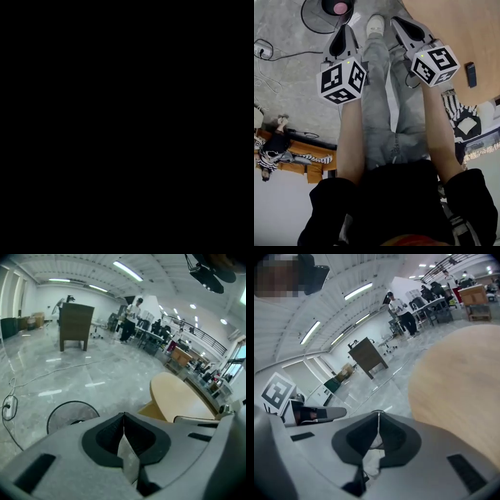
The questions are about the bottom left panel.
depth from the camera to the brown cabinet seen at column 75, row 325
32.2 inches
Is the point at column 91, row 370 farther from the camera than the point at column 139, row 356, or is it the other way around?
the point at column 139, row 356
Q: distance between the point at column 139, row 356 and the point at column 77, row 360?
63.6 inches
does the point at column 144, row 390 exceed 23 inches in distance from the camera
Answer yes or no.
yes
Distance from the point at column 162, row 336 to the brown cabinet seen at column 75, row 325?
133.9 inches
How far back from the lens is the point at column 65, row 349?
40.6 inches
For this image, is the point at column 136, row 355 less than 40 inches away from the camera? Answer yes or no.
no
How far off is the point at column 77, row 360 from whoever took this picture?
36.6 inches
